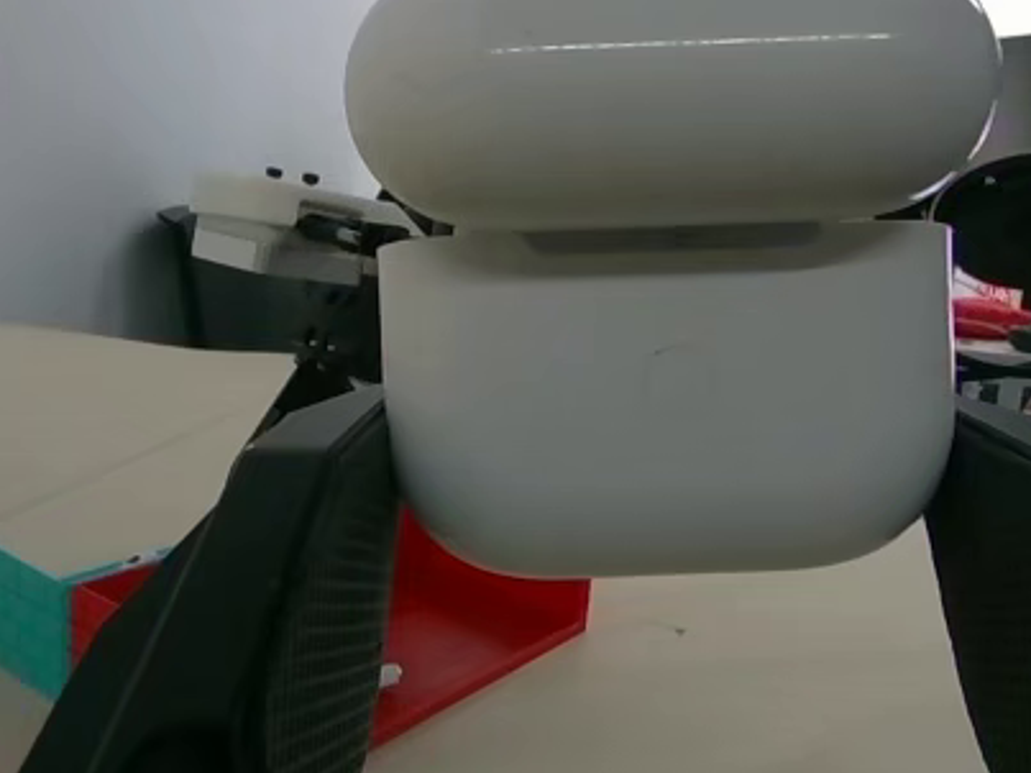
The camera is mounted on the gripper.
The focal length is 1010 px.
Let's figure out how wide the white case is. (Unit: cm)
2.8 cm
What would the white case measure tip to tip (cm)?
5.0 cm
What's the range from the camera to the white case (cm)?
8.6 cm
